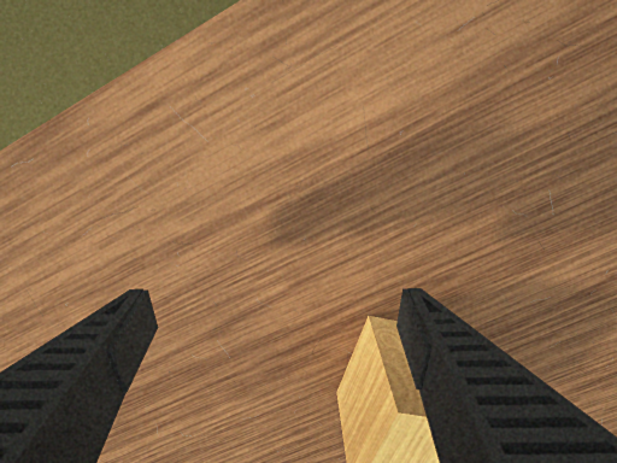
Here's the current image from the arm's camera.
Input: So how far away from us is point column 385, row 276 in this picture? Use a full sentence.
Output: Point column 385, row 276 lies at roughly 15.7 centimetres from the camera.
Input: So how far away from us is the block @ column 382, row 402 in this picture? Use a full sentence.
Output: The block @ column 382, row 402 lies at roughly 13.3 centimetres from the camera.
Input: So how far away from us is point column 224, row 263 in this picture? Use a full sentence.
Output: Point column 224, row 263 lies at roughly 15.0 centimetres from the camera.
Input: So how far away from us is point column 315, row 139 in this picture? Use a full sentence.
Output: Point column 315, row 139 lies at roughly 13.0 centimetres from the camera.
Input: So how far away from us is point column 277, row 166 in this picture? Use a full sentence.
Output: Point column 277, row 166 lies at roughly 13.4 centimetres from the camera.
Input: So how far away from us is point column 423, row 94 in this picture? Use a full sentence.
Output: Point column 423, row 94 lies at roughly 12.5 centimetres from the camera.
